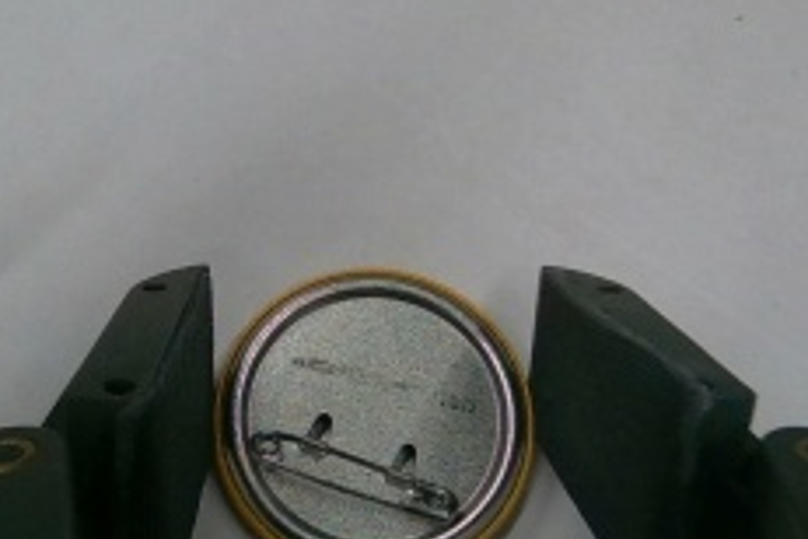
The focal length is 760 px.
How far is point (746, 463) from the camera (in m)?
0.069
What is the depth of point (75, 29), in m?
0.132
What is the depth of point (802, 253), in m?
0.121
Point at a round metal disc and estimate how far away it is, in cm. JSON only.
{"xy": [372, 411], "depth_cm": 10.8}
